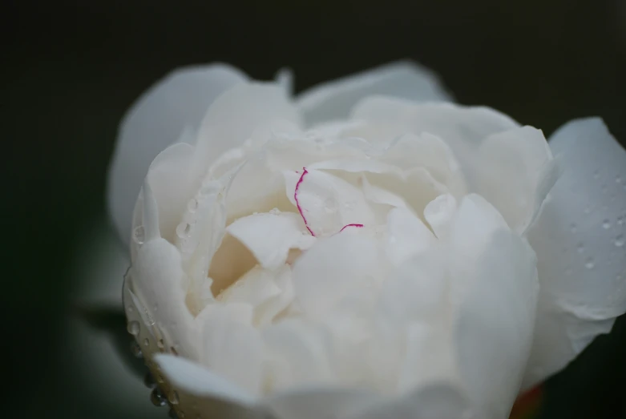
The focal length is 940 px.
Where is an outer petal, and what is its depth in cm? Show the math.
Pixel: (160, 130)
Endpoints: (109, 210), (213, 64)
Span in pixels = √((213 − 109)² + (210 − 64)²) = 179 px
True span ≈ 3.8 cm
Distance = focal length × true span / span in pixels = 940 × 3.8 / 179 = 20.0 cm
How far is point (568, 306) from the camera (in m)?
0.18
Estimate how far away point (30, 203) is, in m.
0.26
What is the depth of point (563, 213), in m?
0.18
